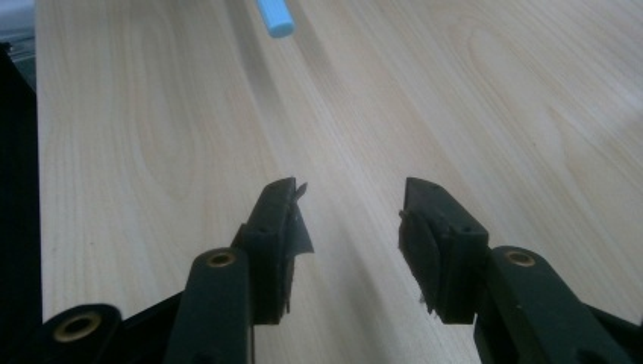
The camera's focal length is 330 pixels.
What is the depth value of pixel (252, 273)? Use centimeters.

about 7.2 centimeters

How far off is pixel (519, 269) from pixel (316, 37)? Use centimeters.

about 18.0 centimeters

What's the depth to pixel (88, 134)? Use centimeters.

about 17.4 centimeters

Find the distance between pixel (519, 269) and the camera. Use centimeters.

about 6.4 centimeters

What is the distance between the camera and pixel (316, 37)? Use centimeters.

about 20.3 centimeters

